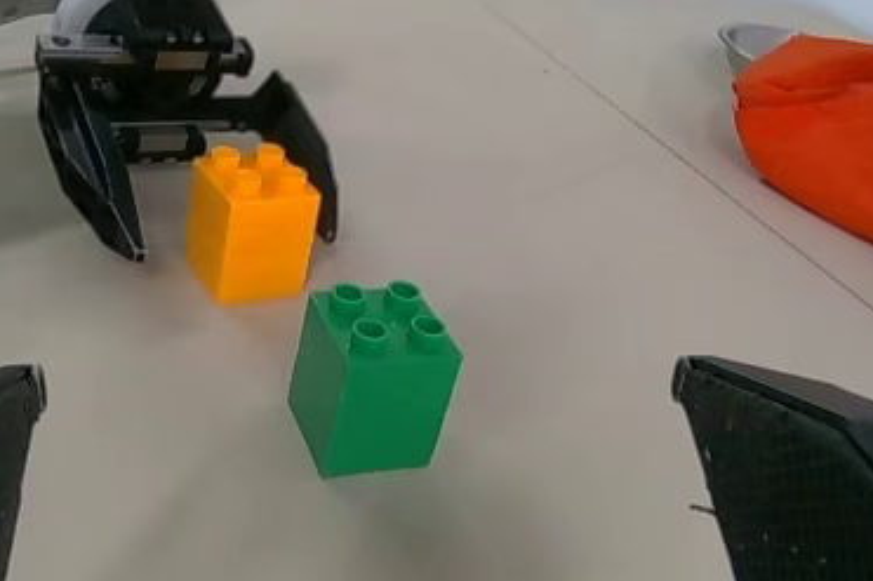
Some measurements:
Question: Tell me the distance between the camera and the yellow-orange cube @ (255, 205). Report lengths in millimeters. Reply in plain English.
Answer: 287 mm from the camera.

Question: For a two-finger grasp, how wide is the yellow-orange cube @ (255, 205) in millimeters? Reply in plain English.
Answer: That'd be about 44 mm.

